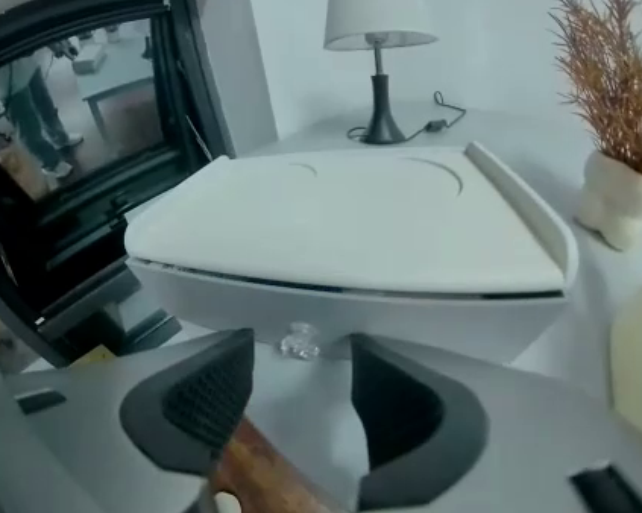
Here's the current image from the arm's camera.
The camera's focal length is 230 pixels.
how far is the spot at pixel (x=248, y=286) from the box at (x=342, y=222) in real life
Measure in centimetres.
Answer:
The estimated distance from the spot at pixel (x=248, y=286) to the box at (x=342, y=222) is 5.9 centimetres.
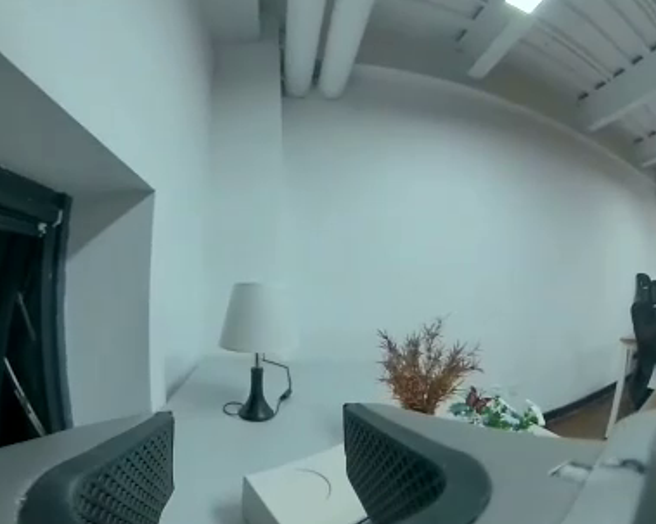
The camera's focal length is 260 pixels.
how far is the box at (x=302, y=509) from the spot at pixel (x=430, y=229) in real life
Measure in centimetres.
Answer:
The estimated distance from the box at (x=302, y=509) to the spot at pixel (x=430, y=229) is 156.5 centimetres.
